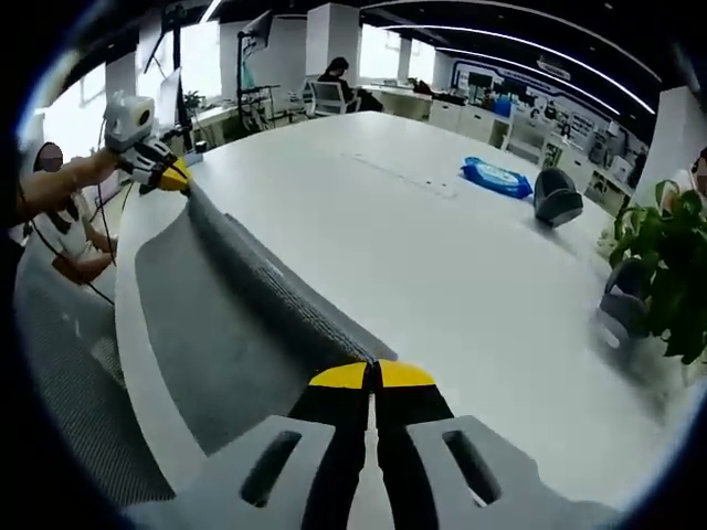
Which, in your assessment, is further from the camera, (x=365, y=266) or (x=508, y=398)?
(x=365, y=266)

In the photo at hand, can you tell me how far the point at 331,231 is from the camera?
12.33 inches

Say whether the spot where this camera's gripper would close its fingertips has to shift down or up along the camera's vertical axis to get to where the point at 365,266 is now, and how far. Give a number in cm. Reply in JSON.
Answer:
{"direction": "up", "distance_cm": 4.5}

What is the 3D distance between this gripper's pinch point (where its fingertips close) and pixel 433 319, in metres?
0.11

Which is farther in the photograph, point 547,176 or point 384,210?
point 547,176

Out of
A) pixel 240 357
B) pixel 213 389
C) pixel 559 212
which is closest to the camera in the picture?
pixel 213 389

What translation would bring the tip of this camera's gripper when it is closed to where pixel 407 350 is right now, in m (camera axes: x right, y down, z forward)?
(0.026, 0.029, 0.071)

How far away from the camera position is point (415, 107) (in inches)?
117.24

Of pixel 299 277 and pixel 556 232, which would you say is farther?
pixel 556 232

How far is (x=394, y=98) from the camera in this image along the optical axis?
9.464 ft

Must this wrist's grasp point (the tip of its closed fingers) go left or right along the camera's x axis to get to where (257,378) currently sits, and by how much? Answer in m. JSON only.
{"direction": "left", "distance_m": 0.106}

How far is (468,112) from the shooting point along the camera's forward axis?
6.668 ft

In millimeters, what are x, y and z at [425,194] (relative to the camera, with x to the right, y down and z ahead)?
(108, -114, 405)

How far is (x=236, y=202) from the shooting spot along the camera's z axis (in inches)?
14.32

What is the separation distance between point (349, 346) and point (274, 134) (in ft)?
2.70

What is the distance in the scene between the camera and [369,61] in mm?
3991

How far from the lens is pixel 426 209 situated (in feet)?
1.21

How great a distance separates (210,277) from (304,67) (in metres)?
5.24

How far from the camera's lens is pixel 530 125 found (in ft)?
5.58

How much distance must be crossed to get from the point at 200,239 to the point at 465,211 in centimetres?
41.9

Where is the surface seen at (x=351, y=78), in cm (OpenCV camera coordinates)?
(-28.8, -357.6, 366.5)

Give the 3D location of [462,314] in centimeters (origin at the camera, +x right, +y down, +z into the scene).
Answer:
(10.2, 6.0, 22.8)

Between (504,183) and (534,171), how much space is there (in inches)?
14.23

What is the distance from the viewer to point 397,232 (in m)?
0.32

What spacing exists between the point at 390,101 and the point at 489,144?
5.560 feet

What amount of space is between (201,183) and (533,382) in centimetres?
68.2

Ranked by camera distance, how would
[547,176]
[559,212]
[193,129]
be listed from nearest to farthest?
1. [559,212]
2. [547,176]
3. [193,129]
